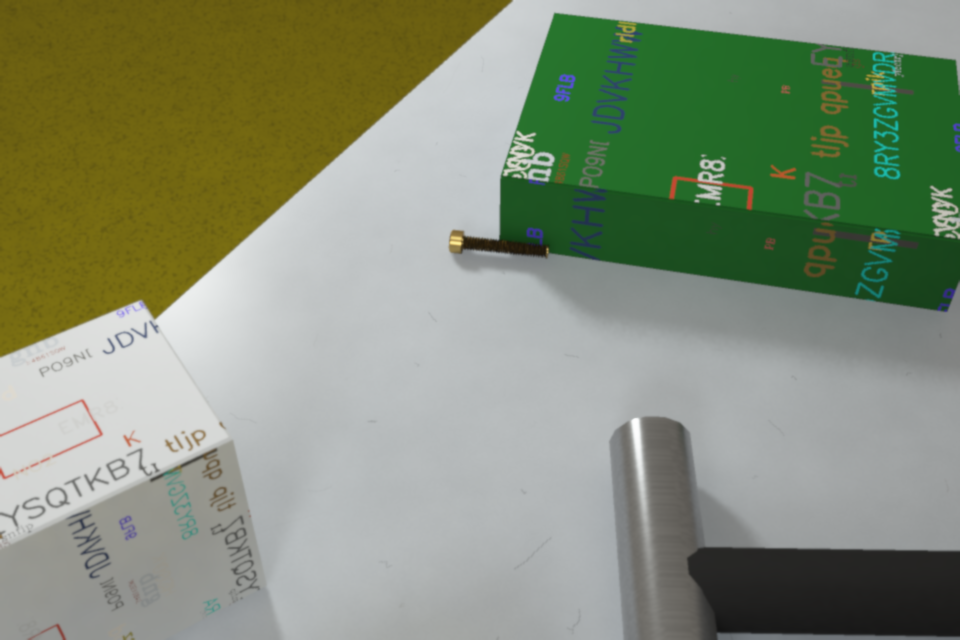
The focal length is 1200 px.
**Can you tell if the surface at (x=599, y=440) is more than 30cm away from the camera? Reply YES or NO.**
YES.

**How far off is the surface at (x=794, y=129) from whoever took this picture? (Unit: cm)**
47.5

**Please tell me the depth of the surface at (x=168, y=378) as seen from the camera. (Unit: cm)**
33.2

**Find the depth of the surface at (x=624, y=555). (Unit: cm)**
35.6

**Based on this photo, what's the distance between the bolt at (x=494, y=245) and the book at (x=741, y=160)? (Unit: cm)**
10.1

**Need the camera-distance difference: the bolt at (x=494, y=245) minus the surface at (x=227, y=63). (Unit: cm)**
-156.2

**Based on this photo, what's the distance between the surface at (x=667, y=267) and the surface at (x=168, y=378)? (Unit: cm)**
21.3

